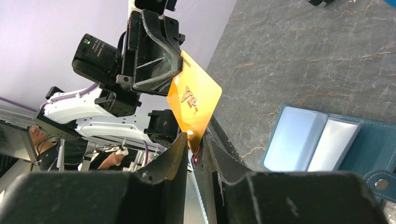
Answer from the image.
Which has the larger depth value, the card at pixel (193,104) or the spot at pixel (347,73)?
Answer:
the spot at pixel (347,73)
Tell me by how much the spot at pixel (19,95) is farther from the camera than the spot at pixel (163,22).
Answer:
about 42.8 centimetres
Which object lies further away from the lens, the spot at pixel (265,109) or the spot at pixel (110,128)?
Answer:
the spot at pixel (110,128)
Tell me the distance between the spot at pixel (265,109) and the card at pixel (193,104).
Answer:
about 23.8 centimetres
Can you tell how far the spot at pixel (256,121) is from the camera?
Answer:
about 37.3 centimetres
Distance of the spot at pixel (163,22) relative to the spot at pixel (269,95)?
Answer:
about 21.9 centimetres
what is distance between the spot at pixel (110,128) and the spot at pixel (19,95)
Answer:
about 46.6 centimetres
